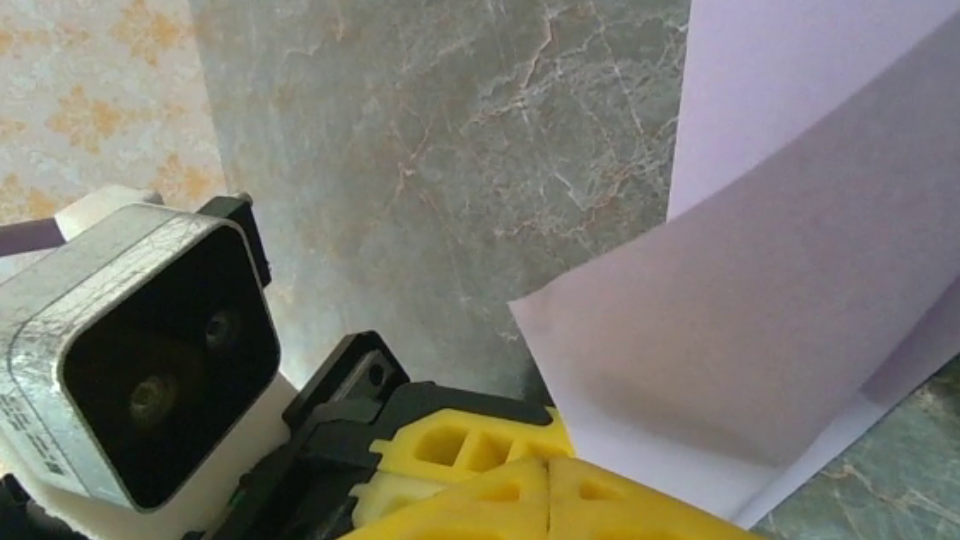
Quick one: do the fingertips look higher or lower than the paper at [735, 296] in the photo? Lower
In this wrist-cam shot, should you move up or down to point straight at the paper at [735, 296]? Up
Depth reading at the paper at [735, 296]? 4.3 inches
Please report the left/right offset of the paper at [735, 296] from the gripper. Right: 1.2 inches
